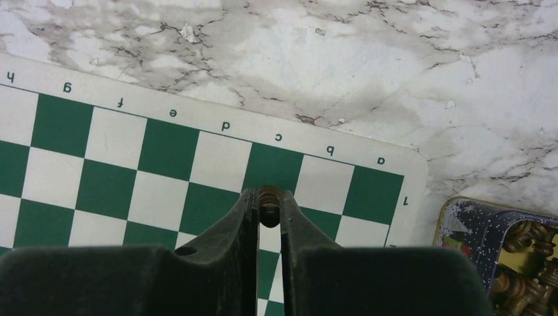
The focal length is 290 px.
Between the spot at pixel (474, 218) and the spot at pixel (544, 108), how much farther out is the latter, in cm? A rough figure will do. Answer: 3
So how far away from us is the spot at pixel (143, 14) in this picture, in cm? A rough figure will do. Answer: 19
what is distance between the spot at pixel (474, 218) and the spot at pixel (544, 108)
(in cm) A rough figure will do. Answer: 11
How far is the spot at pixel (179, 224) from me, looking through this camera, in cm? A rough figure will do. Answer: 20
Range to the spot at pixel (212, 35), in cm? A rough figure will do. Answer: 19
